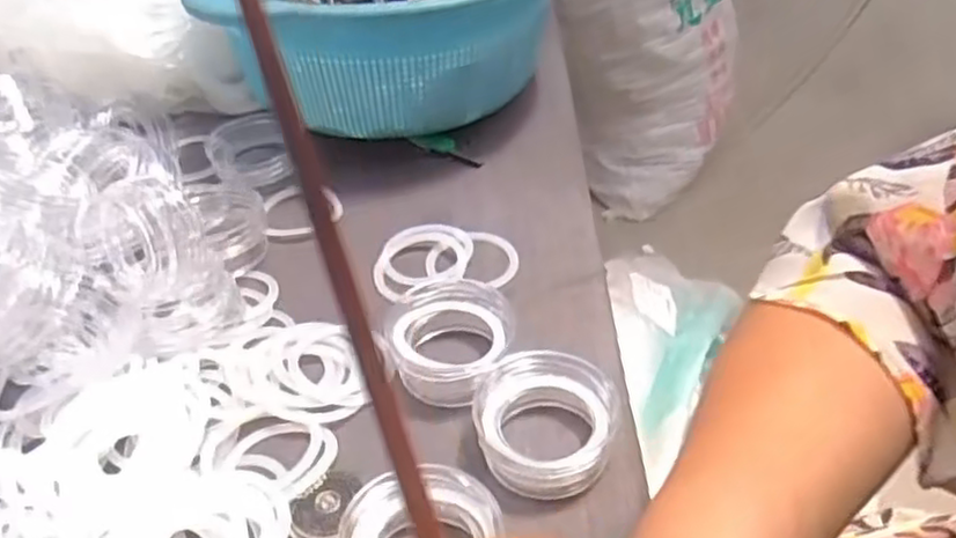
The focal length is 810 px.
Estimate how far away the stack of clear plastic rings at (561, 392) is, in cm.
39.3
